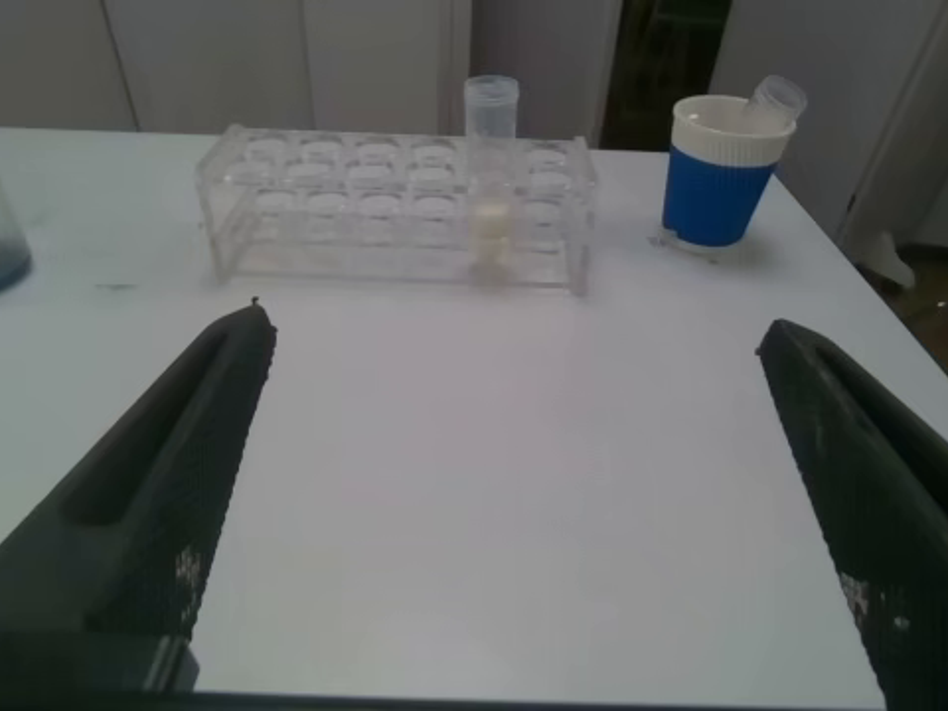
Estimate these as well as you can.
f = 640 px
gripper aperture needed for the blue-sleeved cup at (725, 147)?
63 millimeters
